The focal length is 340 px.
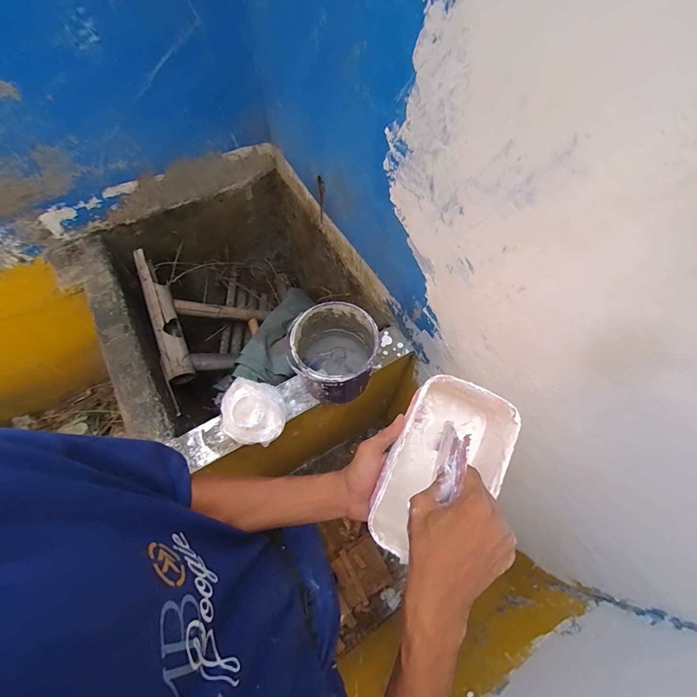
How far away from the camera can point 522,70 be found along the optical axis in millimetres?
358

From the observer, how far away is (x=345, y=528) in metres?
1.413

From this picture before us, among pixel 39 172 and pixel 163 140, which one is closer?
pixel 39 172

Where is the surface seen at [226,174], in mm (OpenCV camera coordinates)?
(-431, -616, 1212)

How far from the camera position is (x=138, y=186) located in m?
1.080

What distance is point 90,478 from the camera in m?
0.256

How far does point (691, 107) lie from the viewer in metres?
0.259

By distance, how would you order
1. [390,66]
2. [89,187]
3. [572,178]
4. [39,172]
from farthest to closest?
1. [89,187]
2. [39,172]
3. [390,66]
4. [572,178]

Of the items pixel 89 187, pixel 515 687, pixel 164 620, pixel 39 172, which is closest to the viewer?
pixel 164 620

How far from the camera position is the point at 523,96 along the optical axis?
36.6cm

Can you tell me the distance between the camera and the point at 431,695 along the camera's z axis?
25.1cm

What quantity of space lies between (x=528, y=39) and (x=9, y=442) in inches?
22.01

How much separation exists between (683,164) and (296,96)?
985mm

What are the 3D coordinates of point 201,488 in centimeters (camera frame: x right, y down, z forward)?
(-17.5, 16.6, 40.8)

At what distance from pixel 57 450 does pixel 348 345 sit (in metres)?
0.695

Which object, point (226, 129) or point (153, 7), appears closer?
point (153, 7)

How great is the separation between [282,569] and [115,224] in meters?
1.178

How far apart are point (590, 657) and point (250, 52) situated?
154.2 centimetres

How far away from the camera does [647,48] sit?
27.3 centimetres

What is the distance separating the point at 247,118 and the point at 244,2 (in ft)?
0.873

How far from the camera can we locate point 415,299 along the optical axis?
78.6 centimetres

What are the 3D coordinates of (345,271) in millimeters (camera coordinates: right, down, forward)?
(-10, -257, 1138)

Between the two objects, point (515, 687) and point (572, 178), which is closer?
point (572, 178)
